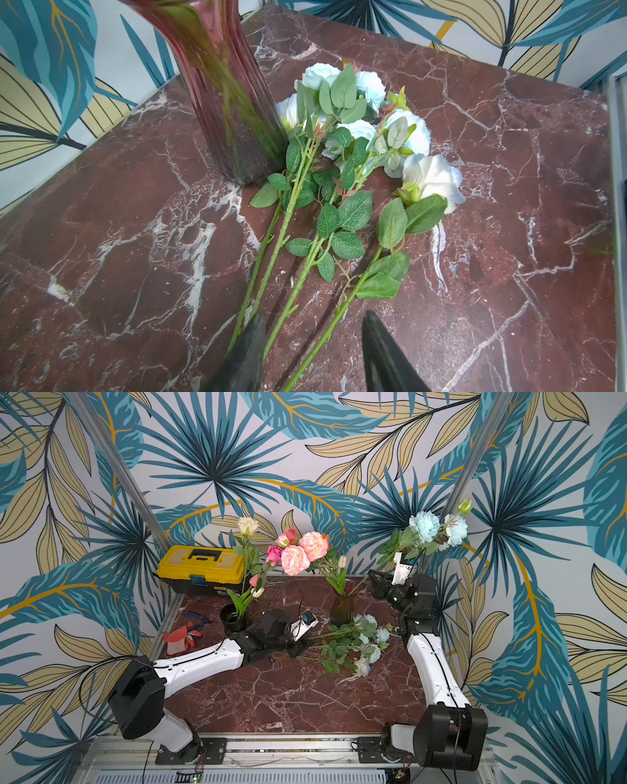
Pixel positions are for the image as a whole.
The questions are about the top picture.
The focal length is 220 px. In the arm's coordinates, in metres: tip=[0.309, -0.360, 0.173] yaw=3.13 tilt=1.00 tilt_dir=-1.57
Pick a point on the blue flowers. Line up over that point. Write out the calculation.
Blue flowers: pixel (416, 136)
Where the gripper would land: (317, 328)
Offset right in the picture ≈ 0.129 m
Offset up in the picture ≈ 0.194 m
Picture right, in the arm's axes = (cos(yaw), sin(yaw)) = (cos(3.13), sin(3.13)) = (-1.000, 0.012)
Picture up, in the arm's axes = (-sin(yaw), cos(yaw)) = (-0.012, -1.000)
Move = offset right × picture right + offset up × picture up = 0.129 × (-1.000, 0.012) + 0.194 × (-0.012, -1.000) = (-0.131, -0.192) m
New position = tip + move = (0.309, -0.360) + (-0.131, -0.192) = (0.178, -0.552) m
Distance to move = √((-0.131)² + (-0.192)²) = 0.232 m
Already lined up (within 0.02 m)? 0.232 ≥ 0.02, so no
